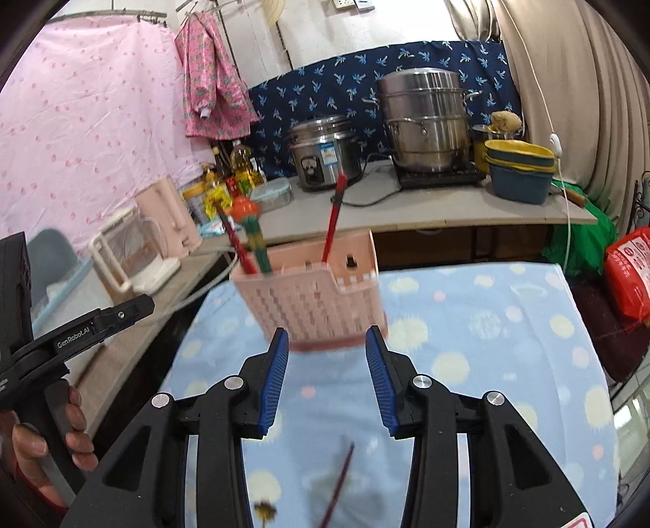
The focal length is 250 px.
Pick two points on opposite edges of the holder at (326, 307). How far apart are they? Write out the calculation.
True size: about 15.8 cm
Edge pixels: (298, 242), (319, 349)
Size in pixels = sqrt((319 - 298)^2 + (349 - 242)^2) = 109 px
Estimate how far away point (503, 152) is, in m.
0.47
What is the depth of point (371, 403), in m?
0.27
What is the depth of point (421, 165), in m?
0.67
